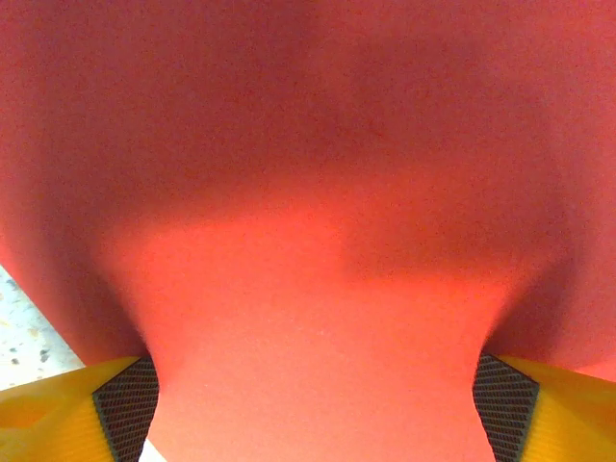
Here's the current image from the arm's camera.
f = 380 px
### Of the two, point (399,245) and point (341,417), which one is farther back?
Point (341,417)

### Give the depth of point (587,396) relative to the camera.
6.8 cm

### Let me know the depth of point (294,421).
10.1 cm

